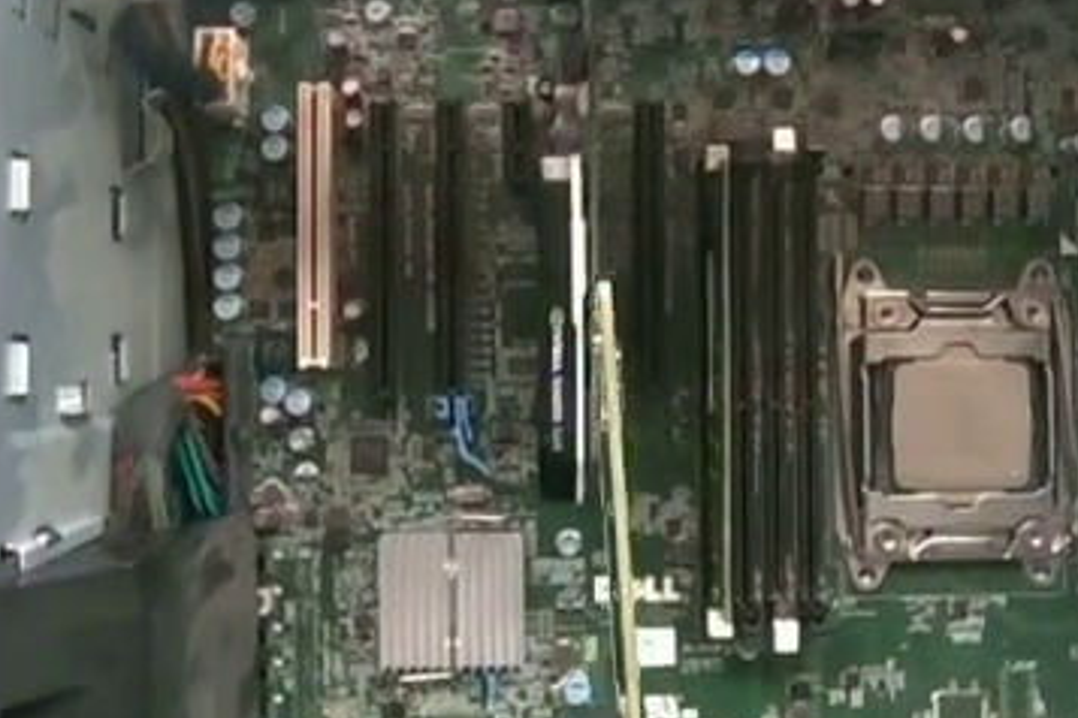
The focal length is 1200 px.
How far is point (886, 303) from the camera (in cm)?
37.0
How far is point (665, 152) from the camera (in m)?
0.374
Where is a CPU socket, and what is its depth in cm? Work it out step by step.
Location: (961, 466)
Endpoints: (960, 291), (960, 562)
Span in pixels = 562 − 291 = 271 px
Actual span ≈ 8.4 cm
Depth = focal length × actual span ÷ span in pixels = 1200 × 8.4 ÷ 271 = 37.2 cm
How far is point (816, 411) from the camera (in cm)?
37.3
